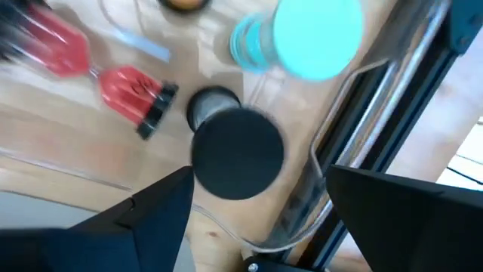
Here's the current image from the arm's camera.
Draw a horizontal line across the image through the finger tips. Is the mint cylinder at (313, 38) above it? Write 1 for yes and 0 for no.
1.

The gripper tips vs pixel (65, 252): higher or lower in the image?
Higher.

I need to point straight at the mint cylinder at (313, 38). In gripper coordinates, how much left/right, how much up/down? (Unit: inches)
0.8 inches right, then 2.3 inches up.

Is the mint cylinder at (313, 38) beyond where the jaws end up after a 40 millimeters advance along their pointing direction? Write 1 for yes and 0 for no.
0

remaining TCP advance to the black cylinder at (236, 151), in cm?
1.3 centimeters.

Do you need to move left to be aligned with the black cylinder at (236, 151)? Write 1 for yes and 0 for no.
1

